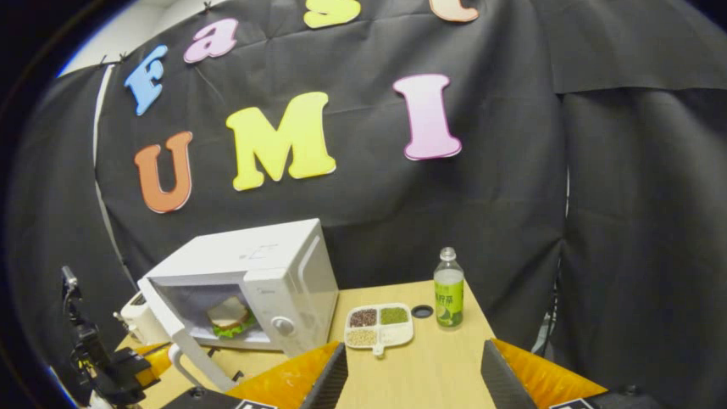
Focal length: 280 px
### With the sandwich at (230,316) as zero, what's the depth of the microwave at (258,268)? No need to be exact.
About -0.11m.

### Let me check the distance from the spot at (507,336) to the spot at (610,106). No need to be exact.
The distance is about 1.01m.

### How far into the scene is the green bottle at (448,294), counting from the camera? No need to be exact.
Close to 0.47m.

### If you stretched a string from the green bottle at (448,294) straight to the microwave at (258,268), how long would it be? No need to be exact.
It comes to 0.36m.

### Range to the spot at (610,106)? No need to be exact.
About 0.43m.

